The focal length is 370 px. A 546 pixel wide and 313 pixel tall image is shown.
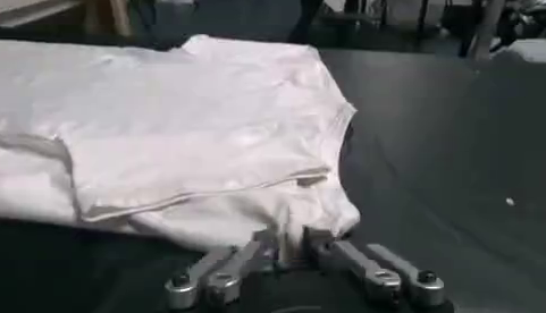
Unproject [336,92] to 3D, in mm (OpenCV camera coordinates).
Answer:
(72, -73, 417)

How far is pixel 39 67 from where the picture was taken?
47.4cm

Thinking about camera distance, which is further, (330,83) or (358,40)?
(358,40)

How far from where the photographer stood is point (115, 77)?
1.483ft

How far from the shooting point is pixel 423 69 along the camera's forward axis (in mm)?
498

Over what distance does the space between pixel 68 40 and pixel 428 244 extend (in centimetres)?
64.4

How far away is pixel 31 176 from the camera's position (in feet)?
0.90

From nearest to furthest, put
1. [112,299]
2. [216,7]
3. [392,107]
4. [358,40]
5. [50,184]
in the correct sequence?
[112,299] → [50,184] → [392,107] → [358,40] → [216,7]

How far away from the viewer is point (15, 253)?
0.23 metres

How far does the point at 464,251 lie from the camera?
0.769 ft

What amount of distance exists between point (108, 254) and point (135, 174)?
6.0 cm

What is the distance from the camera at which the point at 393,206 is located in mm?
269

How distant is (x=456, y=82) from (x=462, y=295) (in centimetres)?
33.4

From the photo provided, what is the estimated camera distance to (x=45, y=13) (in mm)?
983

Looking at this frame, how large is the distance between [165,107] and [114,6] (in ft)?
2.83

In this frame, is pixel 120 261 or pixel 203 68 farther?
pixel 203 68

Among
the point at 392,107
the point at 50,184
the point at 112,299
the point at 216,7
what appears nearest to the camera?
the point at 112,299

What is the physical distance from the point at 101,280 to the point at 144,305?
0.112 feet

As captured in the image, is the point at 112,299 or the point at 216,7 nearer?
the point at 112,299

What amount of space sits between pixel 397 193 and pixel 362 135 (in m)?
0.09

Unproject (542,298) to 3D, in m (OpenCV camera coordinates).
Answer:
(0.151, 0.080, 0.206)

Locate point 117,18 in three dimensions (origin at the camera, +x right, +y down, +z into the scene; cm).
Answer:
(-46.6, -41.3, 109.2)

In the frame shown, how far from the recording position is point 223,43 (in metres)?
0.57
